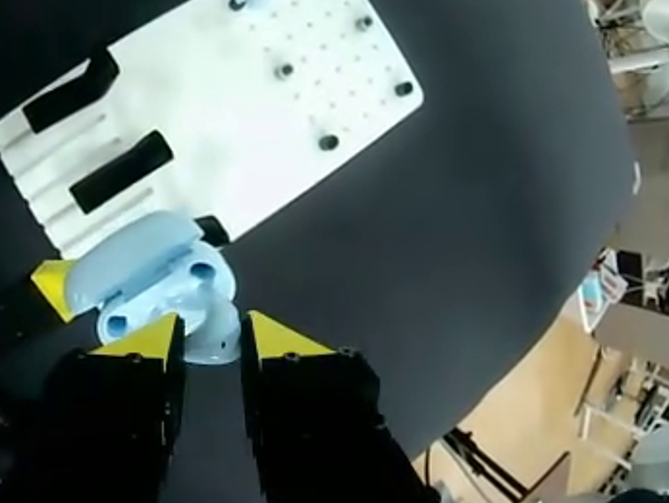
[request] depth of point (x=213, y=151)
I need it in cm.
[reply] Approximately 26 cm.
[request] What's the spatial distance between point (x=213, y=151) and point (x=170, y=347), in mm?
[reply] About 182 mm apart.
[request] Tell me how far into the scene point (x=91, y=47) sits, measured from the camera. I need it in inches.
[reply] Roughly 8 in.
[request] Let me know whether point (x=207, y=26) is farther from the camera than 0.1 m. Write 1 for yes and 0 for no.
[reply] 1
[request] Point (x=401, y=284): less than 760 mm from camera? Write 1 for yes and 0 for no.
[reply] 1
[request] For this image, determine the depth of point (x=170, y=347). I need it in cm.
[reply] Point (x=170, y=347) sits about 11 cm away.
